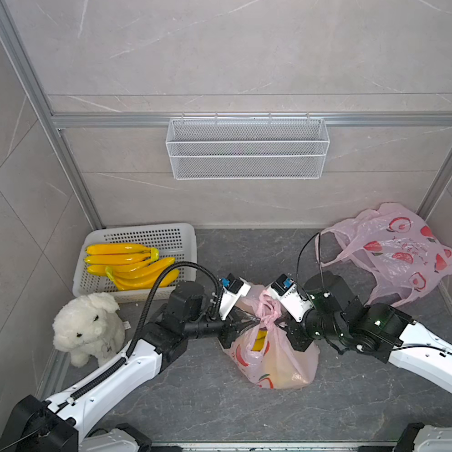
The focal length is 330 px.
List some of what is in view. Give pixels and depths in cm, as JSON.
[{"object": "white plush toy", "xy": [88, 327], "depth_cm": 77.7}, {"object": "white wire mesh shelf", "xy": [205, 156], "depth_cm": 101.2}]
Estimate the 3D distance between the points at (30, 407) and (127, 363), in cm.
13.7
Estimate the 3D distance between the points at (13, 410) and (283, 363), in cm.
52.2
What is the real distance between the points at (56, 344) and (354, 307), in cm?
66.2
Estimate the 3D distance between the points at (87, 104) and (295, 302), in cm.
78.4
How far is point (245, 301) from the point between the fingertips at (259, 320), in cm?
6.5
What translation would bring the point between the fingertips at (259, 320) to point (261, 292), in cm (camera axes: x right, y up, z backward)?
0.0, 7.2, 7.5
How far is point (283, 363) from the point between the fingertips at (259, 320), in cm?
11.5
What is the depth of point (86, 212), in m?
1.181
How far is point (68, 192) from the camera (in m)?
1.086
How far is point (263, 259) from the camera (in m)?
1.145
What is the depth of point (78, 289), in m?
0.955
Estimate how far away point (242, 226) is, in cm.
126.5
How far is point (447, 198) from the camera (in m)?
1.100
